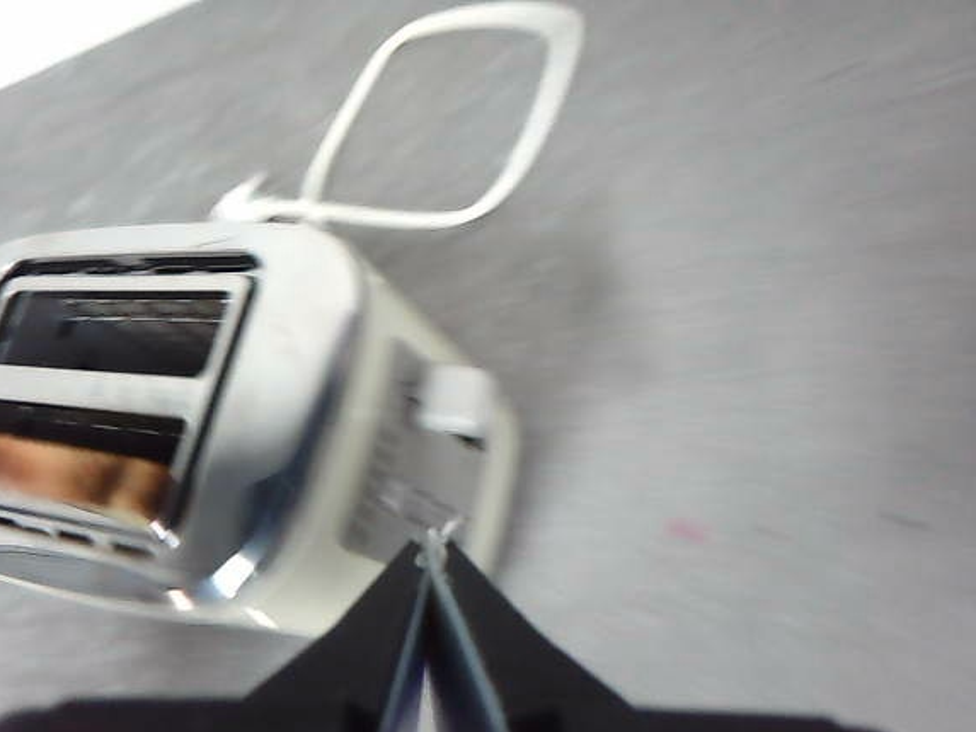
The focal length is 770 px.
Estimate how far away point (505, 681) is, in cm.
8.5
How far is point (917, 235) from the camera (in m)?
0.37
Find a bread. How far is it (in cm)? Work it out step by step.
Position in the image: (29, 467)
Edge pixels: (24, 494), (35, 441)
Apparent size = √((35 - 24)² + (494 - 441)²) = 54 px
Physical size ≈ 2.0 cm
Depth = focal length × physical size / apparent size = 770 × 2.0 / 54 = 28.5 cm
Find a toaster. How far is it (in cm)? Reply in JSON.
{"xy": [212, 426], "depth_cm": 27.4}
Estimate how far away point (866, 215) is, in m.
0.39
